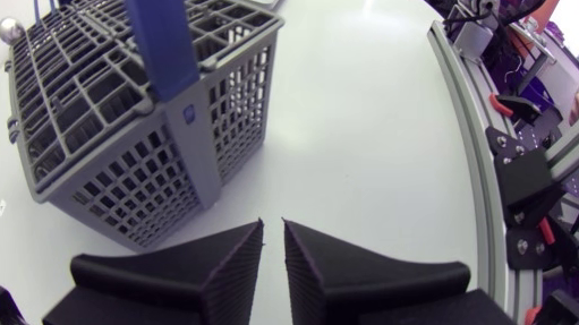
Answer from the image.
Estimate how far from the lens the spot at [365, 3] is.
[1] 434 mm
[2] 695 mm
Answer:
1
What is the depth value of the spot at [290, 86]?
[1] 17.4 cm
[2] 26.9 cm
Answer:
2
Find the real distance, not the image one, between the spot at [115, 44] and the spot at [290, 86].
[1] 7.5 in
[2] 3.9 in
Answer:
1
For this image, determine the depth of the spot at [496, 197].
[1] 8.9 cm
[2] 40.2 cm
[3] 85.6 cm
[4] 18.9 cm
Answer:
4
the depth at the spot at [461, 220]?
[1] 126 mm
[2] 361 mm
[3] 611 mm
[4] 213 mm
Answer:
4
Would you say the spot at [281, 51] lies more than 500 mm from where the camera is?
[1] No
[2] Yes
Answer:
1
